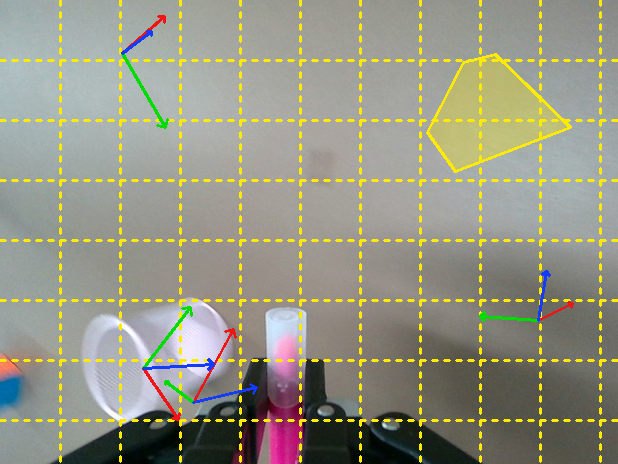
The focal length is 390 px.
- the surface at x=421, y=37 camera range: 27.0 cm
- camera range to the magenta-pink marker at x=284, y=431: 14.4 cm
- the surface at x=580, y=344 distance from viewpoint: 24.0 cm
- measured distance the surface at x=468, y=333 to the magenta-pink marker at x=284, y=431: 17.9 cm
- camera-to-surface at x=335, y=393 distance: 33.4 cm
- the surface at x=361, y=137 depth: 29.9 cm
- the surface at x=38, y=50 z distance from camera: 51.1 cm
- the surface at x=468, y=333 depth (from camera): 27.3 cm
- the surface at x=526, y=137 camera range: 24.4 cm
